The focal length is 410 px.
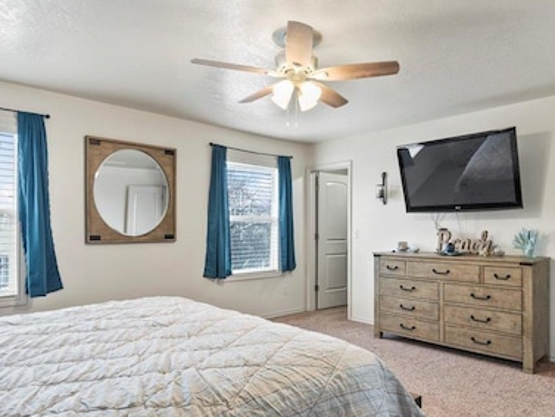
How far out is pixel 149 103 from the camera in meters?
4.04

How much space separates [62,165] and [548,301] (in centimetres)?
443

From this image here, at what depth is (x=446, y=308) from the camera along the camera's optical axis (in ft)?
12.1

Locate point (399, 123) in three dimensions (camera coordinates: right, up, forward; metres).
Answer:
(1.37, 0.93, 4.50)

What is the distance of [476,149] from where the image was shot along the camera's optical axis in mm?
3714

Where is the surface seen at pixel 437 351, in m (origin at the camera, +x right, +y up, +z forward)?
(1.56, -1.38, 3.79)

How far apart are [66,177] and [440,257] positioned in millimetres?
3456

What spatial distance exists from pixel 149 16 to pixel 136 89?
51.3 inches

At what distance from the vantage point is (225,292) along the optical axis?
4.81m

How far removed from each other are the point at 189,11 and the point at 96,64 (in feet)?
3.69

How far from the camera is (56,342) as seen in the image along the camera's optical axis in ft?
5.84

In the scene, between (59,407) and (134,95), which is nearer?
(59,407)

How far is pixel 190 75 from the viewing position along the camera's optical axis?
10.7 ft

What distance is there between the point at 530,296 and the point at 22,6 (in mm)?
3903

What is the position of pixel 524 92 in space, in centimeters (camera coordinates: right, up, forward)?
(213, 99, 340)

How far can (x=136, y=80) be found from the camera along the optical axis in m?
3.40

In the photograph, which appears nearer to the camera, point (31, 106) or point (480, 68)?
point (480, 68)

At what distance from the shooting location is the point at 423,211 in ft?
14.0

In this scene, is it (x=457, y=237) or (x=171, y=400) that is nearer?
(x=171, y=400)

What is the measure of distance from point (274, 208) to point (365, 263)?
4.49ft

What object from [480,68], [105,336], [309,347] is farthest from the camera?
[480,68]

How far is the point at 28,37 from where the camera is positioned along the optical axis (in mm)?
2732

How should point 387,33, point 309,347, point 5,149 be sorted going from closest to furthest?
point 309,347 < point 387,33 < point 5,149
